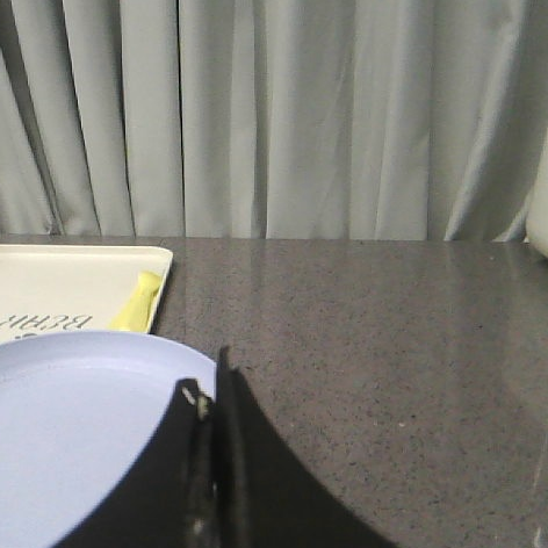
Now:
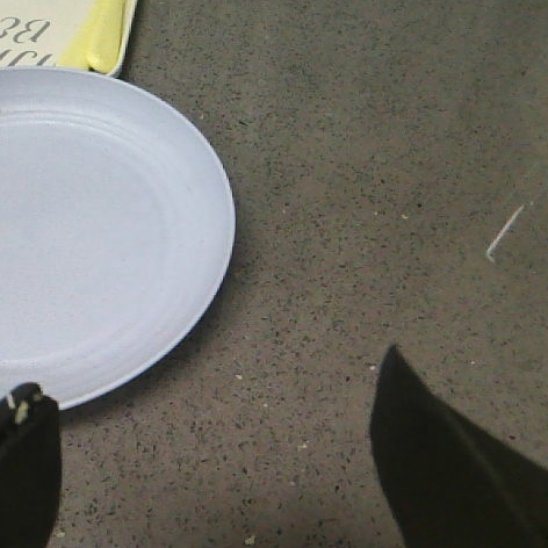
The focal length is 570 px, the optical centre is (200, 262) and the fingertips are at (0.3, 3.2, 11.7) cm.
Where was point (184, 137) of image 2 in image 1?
[200, 369]
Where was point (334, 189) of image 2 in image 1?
[335, 408]
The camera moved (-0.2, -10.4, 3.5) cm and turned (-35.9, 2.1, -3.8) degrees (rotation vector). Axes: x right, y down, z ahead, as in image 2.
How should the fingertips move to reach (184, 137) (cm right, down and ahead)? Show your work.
Same point in image 1: (200, 369)
Lens distortion: small
With the camera's turn undone = (200, 369) rotated by (35.9, -2.1, 3.8) degrees = (183, -8)
Disparity in y = -8 - 137 = -145 px
Pixels from centre = -8 - 262 = -270 px
Depth = (focal length · move down - pixels from centre · move ahead) / disparity = (570 · (-10.4) - (-270) · 3.5) / (-145) = (-5928 - (-945)) / (-145) = -4983 / (-145) = 34.4 cm
Right of the camera = (x - centre x) · depth / focal length = (184 - 200) · 34.4 / 570 = -1.0 cm
Down from the camera = (y - centre y) · depth / focal length = (137 - 262) · 34.4 / 570 = -7.5 cm
Offset = (right, down, depth) - fingertips = (-1.0, -7.5, 34.4) - (0.3, 3.2, 11.7) = (-1.3, -10.7, 22.7) cm
Between the fingers? no
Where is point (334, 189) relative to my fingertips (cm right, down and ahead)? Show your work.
Same point in image 1: (335, 408)
Lens distortion: small
With the camera's turn undone = (335, 408) rotated by (35.9, -2.1, 3.8) degrees = (319, 46)
Disparity in y = 46 - 189 = -143 px
Pixels from centre = 46 - 262 = -216 px
Depth = (focal length · move down - pixels from centre · move ahead) / disparity = (570 · (-10.4) - (-216) · 3.5) / (-143) = (-5928 - (-756)) / (-143) = -5172 / (-143) = 36.2 cm
Right of the camera = (x - centre x) · depth / focal length = (334 - 200) · 36.2 / 570 = 8.5 cm
Down from the camera = (y - centre y) · depth / focal length = (189 - 262) · 36.2 / 570 = -4.6 cm
Offset = (right, down, depth) - fingertips = (8.5, -4.6, 36.2) - (0.3, 3.2, 11.7) = (8.2, -7.8, 24.5) cm
Between the fingers? no
